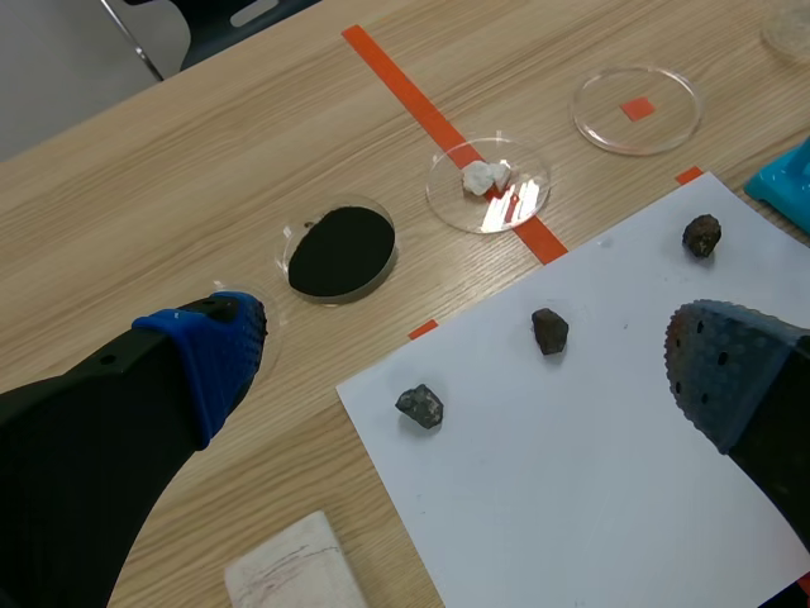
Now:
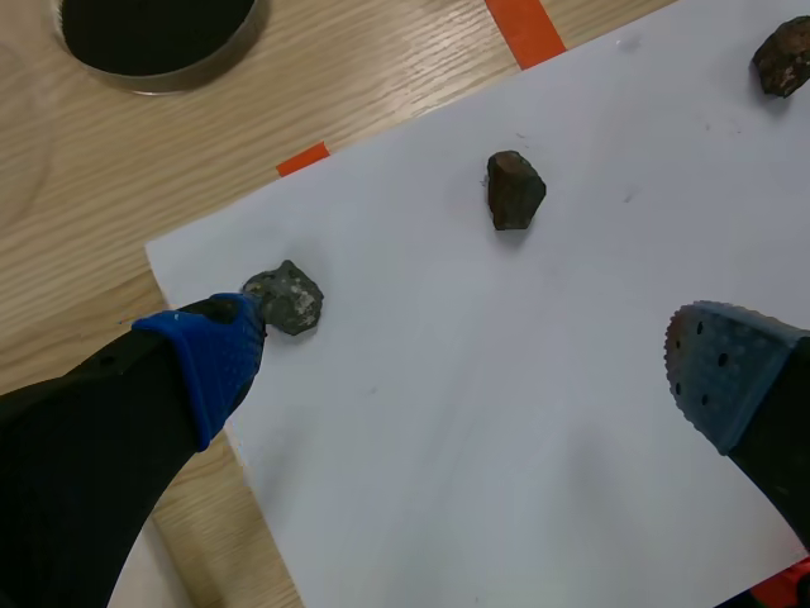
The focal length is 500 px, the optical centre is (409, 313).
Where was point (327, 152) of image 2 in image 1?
[436, 324]
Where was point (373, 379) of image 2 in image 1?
[480, 453]
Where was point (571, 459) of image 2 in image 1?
[622, 496]
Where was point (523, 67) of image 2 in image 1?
[544, 264]
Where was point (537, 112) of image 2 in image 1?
[557, 286]
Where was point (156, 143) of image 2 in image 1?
[339, 330]
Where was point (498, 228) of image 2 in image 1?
[544, 354]
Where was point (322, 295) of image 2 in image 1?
[442, 404]
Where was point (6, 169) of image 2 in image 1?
hidden
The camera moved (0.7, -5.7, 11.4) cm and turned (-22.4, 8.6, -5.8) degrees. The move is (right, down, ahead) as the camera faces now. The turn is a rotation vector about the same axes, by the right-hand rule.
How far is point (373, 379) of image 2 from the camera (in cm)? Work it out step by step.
Same point in image 1: (480, 453)
Lens distortion: small
Corrected for the turn = (480, 453) rotated by (22.4, -8.6, 5.8) degrees = (398, 256)
Disparity in y = 256 − 379 = -123 px
Pixels from centre = 256 − 313 = -57 px
Depth = (focal length × move down − pixels from centre × move ahead) / disparity = (500 × (-5.7) − (-57) × 11.4) / (-123) = (-2850 − (-649.8)) / (-123) = -2200.2 / (-123) = 17.9 cm
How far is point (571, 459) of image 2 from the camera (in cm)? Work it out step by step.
Same point in image 1: (622, 496)
Lens distortion: small
Corrected for the turn = (622, 496) rotated by (22.4, -8.6, 5.8) degrees = (519, 304)
Disparity in y = 304 − 459 = -155 px
Pixels from centre = 304 − 313 = -9 px
Depth = (focal length × move down − pixels from centre × move ahead) / disparity = (500 × (-5.7) − (-9) × 11.4) / (-155) = (-2850 − (-102.6)) / (-155) = -2747.4 / (-155) = 17.7 cm
